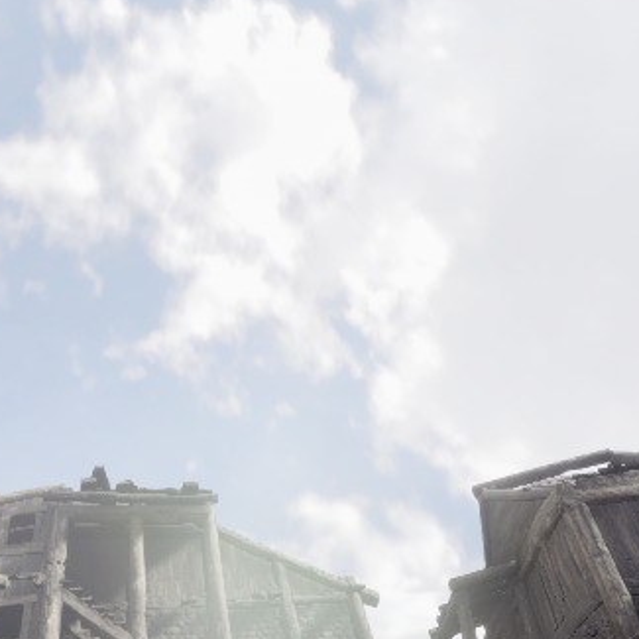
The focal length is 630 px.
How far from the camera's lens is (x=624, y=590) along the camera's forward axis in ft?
46.2

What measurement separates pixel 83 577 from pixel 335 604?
828cm

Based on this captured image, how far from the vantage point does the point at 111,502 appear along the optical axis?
18.9 meters

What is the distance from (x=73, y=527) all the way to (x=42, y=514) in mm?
1935

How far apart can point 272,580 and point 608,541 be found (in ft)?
34.6

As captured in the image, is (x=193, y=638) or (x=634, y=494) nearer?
(x=634, y=494)

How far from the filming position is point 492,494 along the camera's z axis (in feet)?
67.8

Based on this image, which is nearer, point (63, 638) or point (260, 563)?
point (63, 638)

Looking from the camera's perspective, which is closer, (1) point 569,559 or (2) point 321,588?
(1) point 569,559

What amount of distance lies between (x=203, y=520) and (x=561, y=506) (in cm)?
1042

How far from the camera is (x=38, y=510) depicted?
1782 cm

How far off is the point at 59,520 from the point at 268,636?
7.43 m

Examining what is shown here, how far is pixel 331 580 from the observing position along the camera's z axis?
20.7m

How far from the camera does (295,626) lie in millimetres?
19073

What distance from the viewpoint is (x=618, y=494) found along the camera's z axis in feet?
53.3

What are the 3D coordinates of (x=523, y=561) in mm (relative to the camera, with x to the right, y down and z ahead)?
(6311, 7702, 19173)

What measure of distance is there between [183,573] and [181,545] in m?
1.00

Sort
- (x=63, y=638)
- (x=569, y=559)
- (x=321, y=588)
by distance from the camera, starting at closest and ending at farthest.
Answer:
(x=569, y=559), (x=63, y=638), (x=321, y=588)

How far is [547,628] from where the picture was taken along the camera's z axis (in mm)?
17497

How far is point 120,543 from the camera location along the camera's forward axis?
19812 mm

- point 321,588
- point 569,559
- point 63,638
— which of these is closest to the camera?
point 569,559

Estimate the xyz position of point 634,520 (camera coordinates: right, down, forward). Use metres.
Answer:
(7.88, 5.22, 15.83)

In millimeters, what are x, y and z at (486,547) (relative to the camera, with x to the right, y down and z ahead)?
(5881, 8310, 21894)
